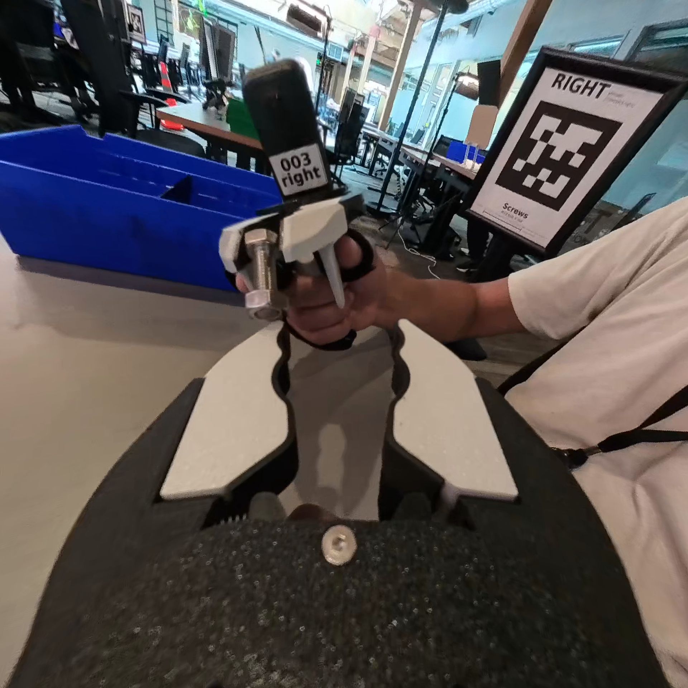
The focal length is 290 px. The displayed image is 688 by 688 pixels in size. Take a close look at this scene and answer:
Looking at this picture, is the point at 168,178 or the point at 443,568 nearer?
the point at 443,568

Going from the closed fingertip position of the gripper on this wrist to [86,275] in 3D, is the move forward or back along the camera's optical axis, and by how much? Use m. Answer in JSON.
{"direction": "forward", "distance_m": 0.186}

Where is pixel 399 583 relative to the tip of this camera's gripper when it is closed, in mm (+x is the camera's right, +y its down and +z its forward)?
(10, 46, -99)

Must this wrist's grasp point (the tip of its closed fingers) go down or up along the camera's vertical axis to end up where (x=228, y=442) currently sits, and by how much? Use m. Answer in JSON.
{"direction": "down", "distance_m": 0.034}

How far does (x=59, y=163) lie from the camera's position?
37.6cm

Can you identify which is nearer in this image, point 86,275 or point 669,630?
point 669,630

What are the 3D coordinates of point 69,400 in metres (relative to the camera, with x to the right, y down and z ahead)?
(-0.209, 0.043, 0.220)

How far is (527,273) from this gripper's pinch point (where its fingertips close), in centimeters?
39.3

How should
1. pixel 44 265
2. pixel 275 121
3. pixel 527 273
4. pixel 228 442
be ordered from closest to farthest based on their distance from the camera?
pixel 228 442 < pixel 275 121 < pixel 44 265 < pixel 527 273

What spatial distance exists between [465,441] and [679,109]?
5.030m

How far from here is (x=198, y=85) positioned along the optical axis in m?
4.299

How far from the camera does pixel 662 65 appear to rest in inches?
116.35

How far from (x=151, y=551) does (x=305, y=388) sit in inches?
9.42

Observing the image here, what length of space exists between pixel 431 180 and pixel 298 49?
12.581 feet

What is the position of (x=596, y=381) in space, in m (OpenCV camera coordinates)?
(0.288, 0.043, 0.329)

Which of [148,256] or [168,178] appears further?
[168,178]

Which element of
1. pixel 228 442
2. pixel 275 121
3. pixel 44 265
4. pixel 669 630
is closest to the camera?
pixel 228 442

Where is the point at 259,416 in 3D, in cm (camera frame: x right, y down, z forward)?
(-2.3, 2.0, 7.8)

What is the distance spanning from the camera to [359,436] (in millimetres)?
265

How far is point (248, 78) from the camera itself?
188mm

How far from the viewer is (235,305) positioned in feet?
1.189

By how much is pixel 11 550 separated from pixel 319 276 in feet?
0.757

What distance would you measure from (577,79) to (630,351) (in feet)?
1.762

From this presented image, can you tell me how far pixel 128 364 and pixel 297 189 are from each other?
0.699 feet

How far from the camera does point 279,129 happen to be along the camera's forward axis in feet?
0.686

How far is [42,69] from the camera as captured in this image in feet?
7.901

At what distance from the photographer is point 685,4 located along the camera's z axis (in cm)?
266.3
